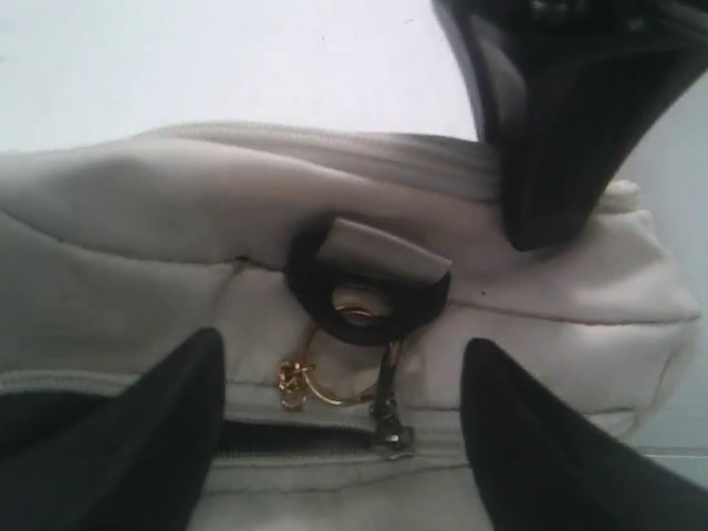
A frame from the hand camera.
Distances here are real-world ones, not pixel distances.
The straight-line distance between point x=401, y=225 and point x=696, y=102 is 30 inches.
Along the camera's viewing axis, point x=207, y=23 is 12 inches out.
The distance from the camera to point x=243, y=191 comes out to 5 inches.
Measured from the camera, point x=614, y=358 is 6 inches away.
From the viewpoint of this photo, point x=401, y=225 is 6 inches away.
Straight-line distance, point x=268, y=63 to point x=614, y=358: 10 inches.
